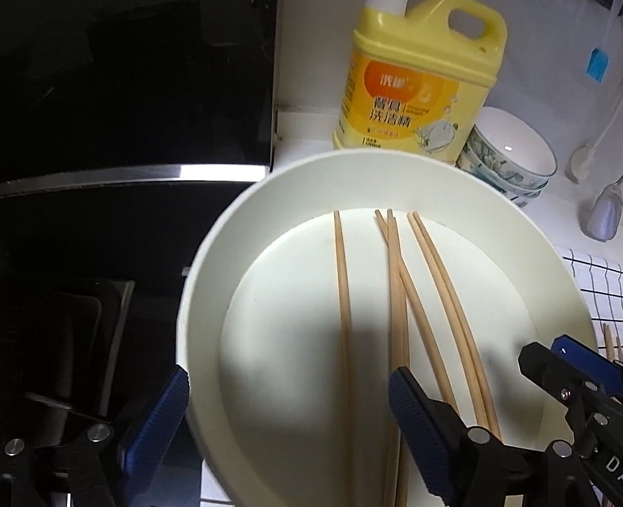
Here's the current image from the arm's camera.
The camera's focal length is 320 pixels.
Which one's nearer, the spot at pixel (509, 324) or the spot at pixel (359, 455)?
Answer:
the spot at pixel (359, 455)
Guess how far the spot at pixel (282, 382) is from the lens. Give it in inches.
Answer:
7.2 inches
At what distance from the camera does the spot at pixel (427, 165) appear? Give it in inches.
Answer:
9.8 inches
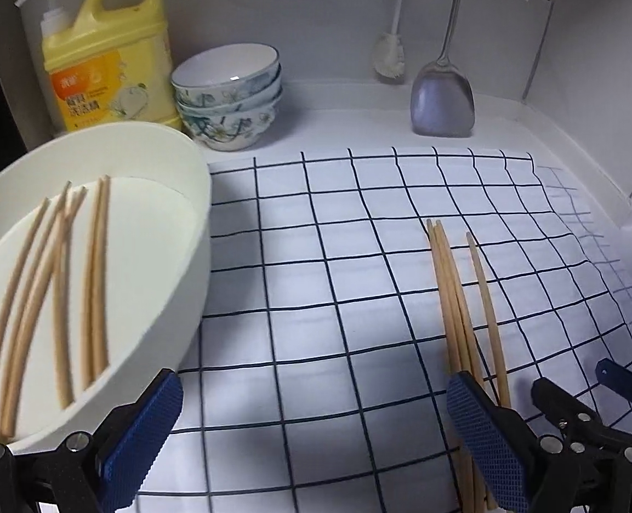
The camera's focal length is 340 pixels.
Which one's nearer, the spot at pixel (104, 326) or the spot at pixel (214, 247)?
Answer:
the spot at pixel (104, 326)
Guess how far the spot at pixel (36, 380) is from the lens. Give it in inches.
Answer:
6.1 inches
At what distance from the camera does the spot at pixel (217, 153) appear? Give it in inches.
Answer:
14.0 inches
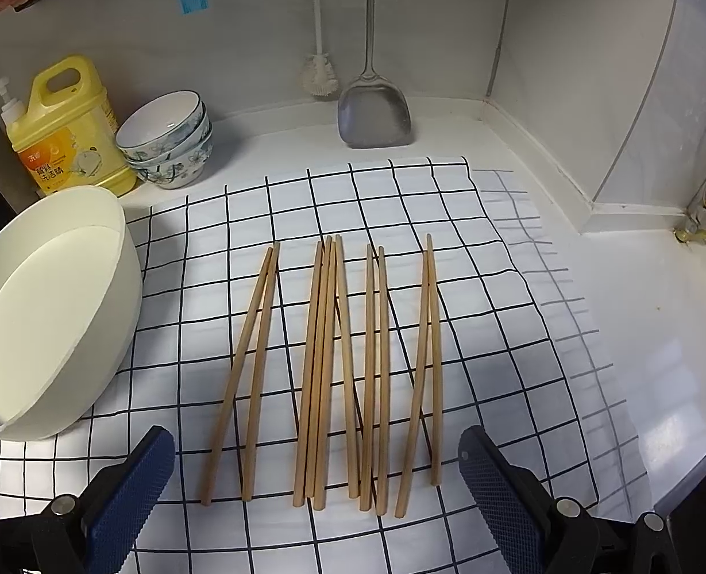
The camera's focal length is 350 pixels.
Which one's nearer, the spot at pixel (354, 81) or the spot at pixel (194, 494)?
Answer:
the spot at pixel (194, 494)
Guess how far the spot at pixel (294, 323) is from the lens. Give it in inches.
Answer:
11.6 inches
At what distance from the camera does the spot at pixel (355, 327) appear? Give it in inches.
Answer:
11.6 inches
